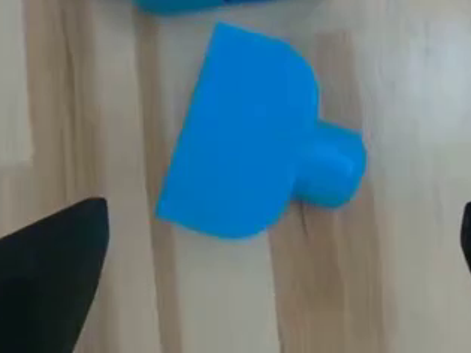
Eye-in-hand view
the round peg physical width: 5.8 cm.
